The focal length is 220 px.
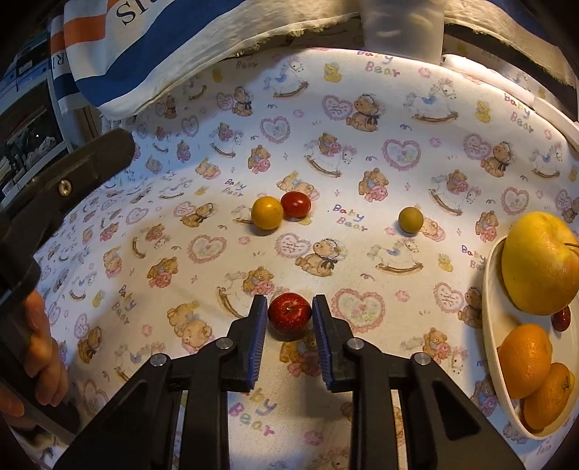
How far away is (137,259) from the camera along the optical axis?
0.179 metres

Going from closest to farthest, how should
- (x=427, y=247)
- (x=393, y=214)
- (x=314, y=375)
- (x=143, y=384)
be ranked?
(x=143, y=384) < (x=314, y=375) < (x=427, y=247) < (x=393, y=214)

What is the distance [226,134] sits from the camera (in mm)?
246

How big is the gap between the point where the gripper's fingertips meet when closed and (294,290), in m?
0.022

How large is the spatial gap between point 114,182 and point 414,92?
522mm

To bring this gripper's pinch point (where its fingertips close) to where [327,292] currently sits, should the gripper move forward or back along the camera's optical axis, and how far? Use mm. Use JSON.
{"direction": "forward", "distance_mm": 19}

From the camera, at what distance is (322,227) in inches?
7.52

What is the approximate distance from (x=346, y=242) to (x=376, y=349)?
11.4cm

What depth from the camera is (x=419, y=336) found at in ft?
0.388

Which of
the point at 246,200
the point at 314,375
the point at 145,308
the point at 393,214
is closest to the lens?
the point at 314,375

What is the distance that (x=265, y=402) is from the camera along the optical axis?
0.100 metres

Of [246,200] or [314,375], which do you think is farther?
[246,200]

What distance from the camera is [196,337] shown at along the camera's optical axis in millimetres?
129

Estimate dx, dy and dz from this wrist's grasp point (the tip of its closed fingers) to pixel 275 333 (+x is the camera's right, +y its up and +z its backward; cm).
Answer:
(-1.0, -1.9, -0.1)

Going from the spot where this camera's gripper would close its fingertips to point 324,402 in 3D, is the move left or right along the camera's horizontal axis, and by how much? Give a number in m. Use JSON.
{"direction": "right", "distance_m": 0.018}

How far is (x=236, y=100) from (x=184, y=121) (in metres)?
0.099

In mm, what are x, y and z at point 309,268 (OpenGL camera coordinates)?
(15, -18, -163)

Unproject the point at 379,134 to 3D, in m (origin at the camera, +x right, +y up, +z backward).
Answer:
(0.081, 0.099, -0.172)

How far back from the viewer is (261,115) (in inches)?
8.28

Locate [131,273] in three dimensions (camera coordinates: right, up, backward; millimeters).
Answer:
(-146, -28, -167)

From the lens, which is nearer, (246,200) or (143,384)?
(143,384)

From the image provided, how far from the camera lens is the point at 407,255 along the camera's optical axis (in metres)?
0.164

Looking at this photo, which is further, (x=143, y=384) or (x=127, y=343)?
(x=127, y=343)

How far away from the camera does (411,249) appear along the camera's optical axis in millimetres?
168

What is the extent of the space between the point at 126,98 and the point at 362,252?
33.3cm

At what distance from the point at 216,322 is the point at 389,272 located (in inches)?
5.07

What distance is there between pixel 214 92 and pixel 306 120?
4.75 inches
